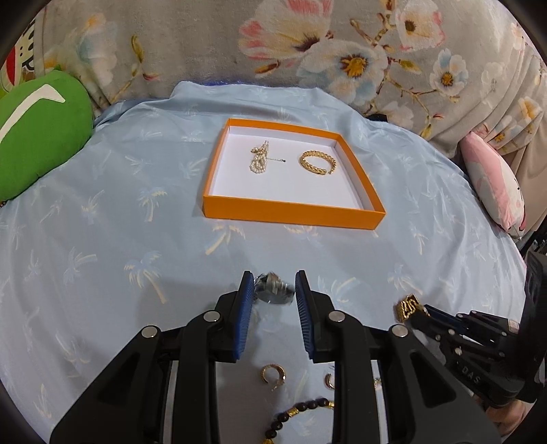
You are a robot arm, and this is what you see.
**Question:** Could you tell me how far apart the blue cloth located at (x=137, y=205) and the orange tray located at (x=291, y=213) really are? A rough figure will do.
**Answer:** 176 mm

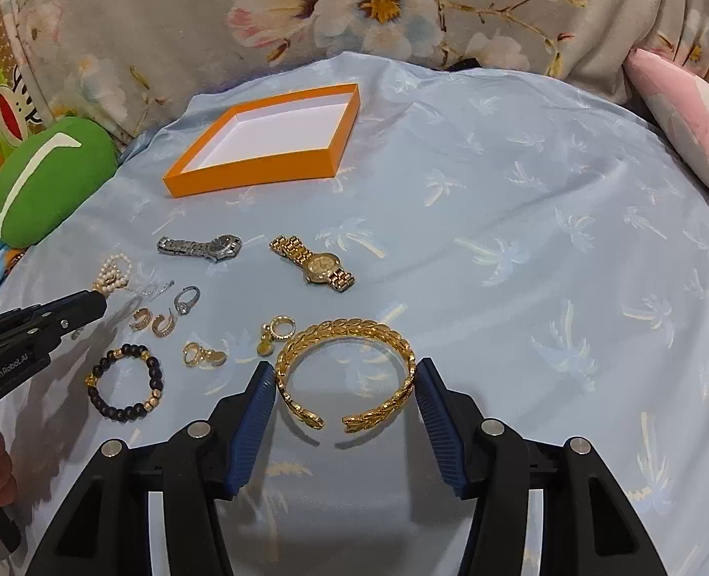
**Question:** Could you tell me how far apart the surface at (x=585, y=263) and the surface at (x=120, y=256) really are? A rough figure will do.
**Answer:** 399 mm

